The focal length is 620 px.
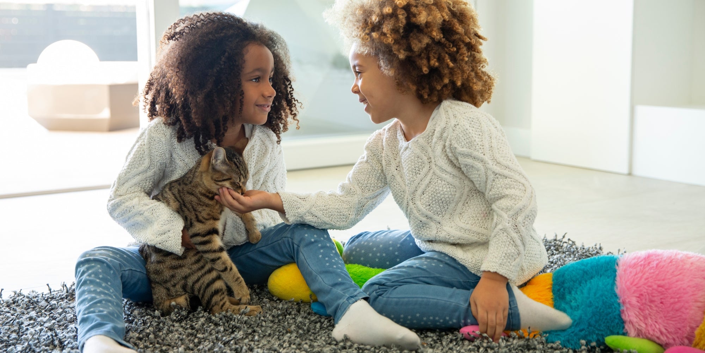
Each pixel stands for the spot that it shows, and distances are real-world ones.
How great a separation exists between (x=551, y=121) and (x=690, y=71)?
0.81 m

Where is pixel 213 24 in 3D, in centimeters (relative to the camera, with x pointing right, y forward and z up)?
(-37, 165, 40)

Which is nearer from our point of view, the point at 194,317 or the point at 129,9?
the point at 194,317

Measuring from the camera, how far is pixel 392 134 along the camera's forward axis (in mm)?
1599

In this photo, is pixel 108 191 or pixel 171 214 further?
pixel 108 191

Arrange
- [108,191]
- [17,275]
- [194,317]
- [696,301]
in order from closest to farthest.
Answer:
[696,301], [194,317], [17,275], [108,191]

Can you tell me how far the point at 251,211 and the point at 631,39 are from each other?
2495 mm

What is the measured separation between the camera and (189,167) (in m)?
1.65

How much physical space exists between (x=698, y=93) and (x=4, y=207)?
371cm

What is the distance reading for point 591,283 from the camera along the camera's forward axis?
4.35ft

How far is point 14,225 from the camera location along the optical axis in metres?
2.51

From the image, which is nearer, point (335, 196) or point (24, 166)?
point (335, 196)

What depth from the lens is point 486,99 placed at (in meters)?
1.57

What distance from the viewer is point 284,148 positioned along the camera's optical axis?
3602 millimetres

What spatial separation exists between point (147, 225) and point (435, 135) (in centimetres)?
73

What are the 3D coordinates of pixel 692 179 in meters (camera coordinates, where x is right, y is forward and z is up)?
(1.71, 3.10, -0.02)

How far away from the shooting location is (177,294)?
1.49 m

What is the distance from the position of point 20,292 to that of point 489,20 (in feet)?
11.1

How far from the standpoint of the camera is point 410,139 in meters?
1.54

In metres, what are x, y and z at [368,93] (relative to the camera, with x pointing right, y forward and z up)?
(0.04, 1.53, 0.21)

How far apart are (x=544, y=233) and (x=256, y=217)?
3.65 ft

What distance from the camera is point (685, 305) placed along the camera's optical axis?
4.01 feet

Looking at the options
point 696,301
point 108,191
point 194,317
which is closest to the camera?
point 696,301
